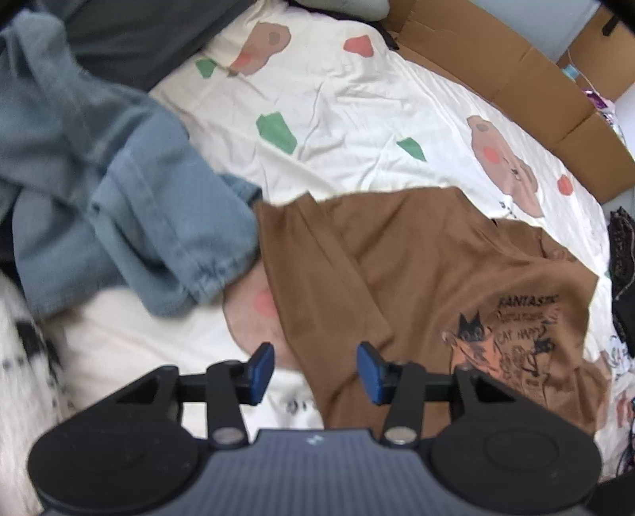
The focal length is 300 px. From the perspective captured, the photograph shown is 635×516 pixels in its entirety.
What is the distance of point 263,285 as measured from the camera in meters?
0.31

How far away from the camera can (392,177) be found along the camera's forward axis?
15.32 inches

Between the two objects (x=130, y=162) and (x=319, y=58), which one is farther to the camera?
(x=319, y=58)

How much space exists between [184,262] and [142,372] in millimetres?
120

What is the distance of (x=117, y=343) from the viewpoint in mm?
251

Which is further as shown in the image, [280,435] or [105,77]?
[105,77]

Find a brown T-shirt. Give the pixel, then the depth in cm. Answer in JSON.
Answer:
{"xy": [429, 278], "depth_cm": 34.6}

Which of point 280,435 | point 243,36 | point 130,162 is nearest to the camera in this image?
point 280,435

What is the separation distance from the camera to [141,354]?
0.835 feet

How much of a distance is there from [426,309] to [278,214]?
203mm

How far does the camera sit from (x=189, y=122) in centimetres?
34.7

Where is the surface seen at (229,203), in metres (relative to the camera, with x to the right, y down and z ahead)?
(-0.086, -0.073, 0.278)

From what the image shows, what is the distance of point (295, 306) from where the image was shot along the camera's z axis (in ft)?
0.96

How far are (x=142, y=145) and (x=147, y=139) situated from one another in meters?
0.01

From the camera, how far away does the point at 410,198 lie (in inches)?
14.91

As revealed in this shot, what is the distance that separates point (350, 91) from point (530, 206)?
40.0cm

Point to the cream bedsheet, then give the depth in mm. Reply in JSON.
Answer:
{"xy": [357, 119], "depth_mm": 413}

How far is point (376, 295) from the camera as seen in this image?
1.059ft

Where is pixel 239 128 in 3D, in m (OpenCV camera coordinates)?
(-0.103, -0.201, 0.352)
